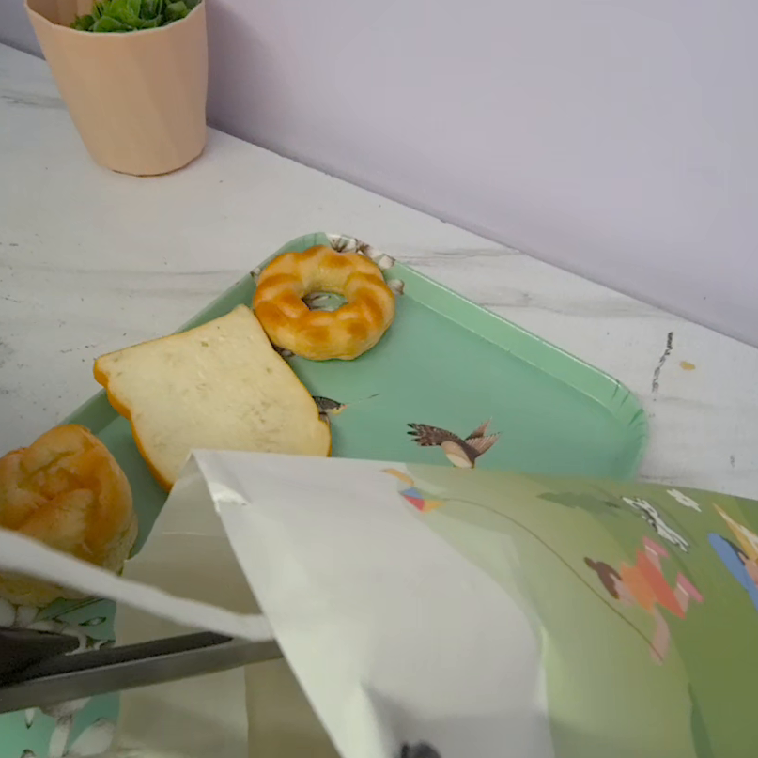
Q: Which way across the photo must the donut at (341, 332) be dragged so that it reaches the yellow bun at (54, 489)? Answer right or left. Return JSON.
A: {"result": "left"}
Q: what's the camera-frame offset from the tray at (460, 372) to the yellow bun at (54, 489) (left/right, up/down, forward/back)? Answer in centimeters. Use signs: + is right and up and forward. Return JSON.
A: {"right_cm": -22.9, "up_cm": -6.8, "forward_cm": -13.4}
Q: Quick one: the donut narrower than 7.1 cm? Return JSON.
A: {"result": false}
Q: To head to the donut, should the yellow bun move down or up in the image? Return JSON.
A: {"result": "up"}
